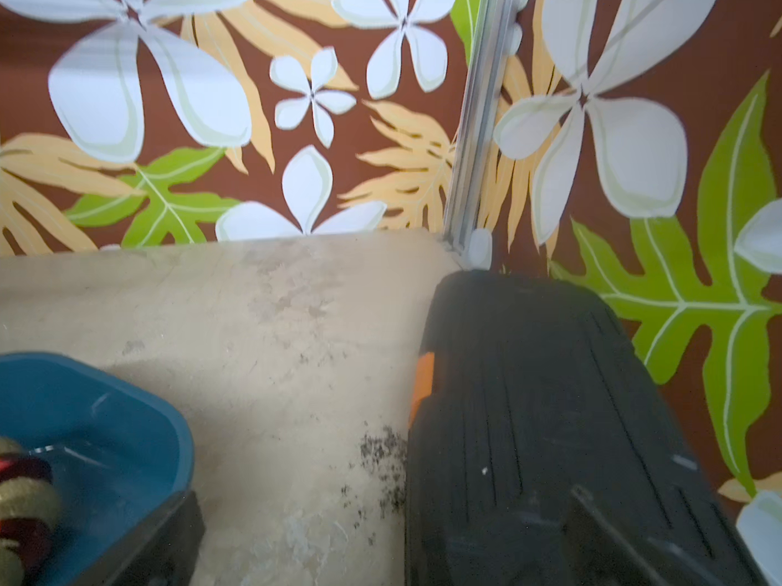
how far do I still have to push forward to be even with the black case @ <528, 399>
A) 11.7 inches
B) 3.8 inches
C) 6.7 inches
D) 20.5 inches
B

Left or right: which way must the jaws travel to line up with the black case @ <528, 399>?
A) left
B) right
B

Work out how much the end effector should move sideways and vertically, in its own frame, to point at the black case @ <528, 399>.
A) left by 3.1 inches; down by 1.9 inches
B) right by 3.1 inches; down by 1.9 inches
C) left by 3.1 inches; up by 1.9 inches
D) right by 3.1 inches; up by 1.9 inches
B

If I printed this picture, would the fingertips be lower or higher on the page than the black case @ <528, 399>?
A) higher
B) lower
B

